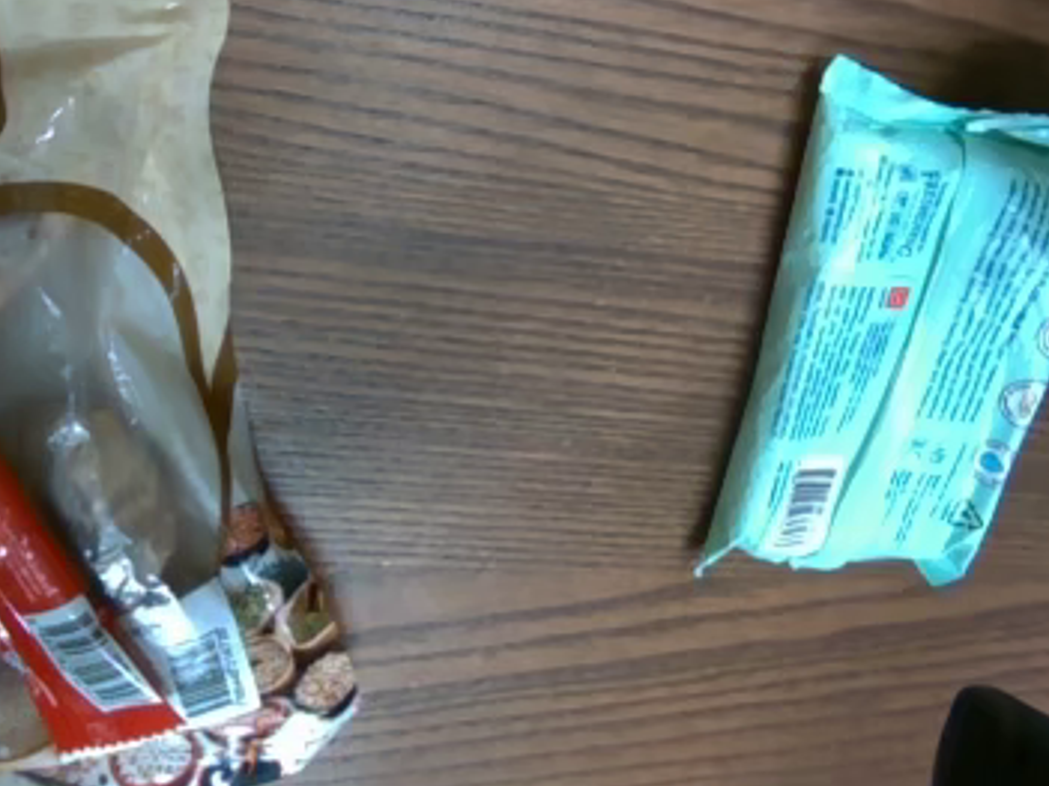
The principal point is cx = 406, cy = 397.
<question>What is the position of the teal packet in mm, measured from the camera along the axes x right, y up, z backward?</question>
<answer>(126, 44, -218)</answer>
